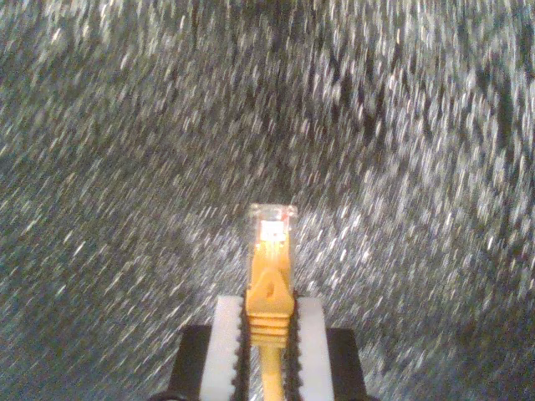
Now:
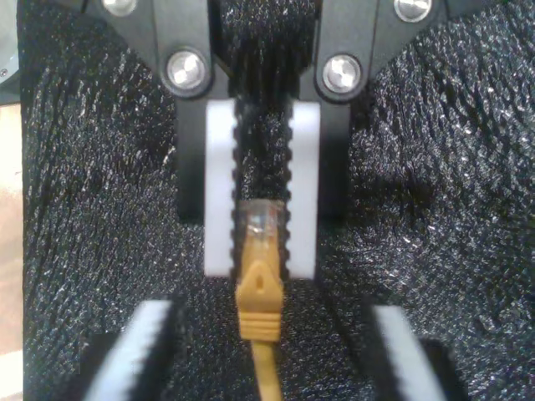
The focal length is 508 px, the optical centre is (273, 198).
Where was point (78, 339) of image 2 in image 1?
out of view
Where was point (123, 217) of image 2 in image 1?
out of view
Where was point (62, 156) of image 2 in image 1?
out of view
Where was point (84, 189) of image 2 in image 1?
out of view
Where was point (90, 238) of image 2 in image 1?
out of view
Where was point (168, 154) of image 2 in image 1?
out of view
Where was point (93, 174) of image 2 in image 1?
out of view
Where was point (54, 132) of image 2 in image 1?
out of view
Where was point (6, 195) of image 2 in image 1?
out of view
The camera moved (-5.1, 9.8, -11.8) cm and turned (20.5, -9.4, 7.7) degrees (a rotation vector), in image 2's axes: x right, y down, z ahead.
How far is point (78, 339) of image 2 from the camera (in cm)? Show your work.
Same point in image 1: out of view, so can't triangulate
Depth by eye ≈ 38.0 cm
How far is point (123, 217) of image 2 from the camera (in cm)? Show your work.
Same point in image 1: out of view, so can't triangulate
Depth by eye ≈ 38.6 cm
